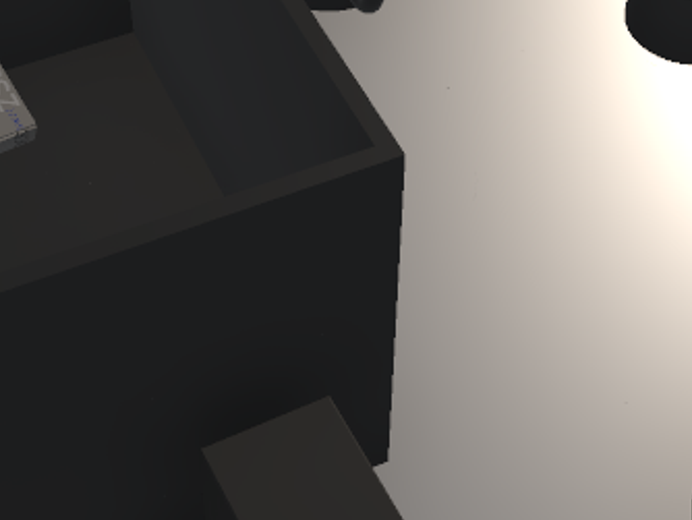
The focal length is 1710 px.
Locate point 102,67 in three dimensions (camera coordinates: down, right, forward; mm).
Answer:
(-86, -109, 765)

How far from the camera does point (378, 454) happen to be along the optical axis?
0.63 meters

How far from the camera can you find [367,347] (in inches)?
22.73

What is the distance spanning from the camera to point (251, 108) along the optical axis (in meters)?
0.63

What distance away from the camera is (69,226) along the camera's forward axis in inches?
27.82

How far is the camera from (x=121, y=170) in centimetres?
72.6

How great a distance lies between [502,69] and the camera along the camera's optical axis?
30.38 inches

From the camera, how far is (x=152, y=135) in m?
0.74

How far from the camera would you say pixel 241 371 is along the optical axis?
21.85 inches

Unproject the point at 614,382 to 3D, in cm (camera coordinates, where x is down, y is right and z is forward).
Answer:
(4.7, 10.4, 66.5)

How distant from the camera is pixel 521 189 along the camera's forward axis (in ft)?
2.38
